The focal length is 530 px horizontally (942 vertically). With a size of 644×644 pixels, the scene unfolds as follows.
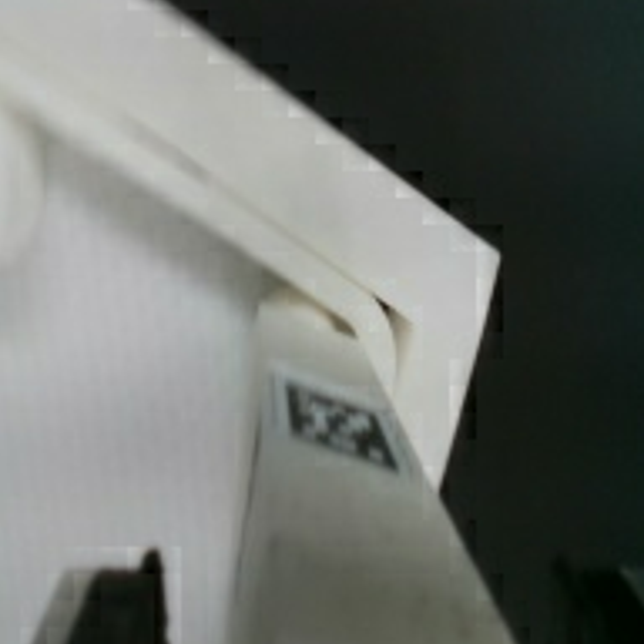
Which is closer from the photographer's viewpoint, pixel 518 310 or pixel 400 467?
pixel 400 467

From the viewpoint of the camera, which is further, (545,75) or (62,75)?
(545,75)

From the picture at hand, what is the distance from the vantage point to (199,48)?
14.4 centimetres

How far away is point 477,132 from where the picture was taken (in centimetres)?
18.1

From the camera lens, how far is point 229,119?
0.483ft

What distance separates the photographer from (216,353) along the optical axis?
6.99 inches

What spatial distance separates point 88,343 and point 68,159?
0.110 ft

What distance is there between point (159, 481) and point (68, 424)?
31 millimetres

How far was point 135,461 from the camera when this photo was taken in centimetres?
17.9

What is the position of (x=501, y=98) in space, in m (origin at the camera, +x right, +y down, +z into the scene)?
(0.061, -0.043, 0.180)

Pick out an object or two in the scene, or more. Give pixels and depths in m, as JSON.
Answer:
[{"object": "tabletop", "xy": [75, 360], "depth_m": 0.173}, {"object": "leg", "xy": [360, 511], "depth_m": 0.075}]

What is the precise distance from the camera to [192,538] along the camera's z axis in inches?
7.25

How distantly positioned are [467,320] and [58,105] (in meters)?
0.12

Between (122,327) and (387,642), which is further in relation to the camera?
(122,327)

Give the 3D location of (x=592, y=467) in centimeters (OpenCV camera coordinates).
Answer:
(10.2, 3.1, 20.0)

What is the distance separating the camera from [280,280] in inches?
6.97

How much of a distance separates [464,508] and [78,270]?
14.2 centimetres

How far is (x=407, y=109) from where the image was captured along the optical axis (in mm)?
177
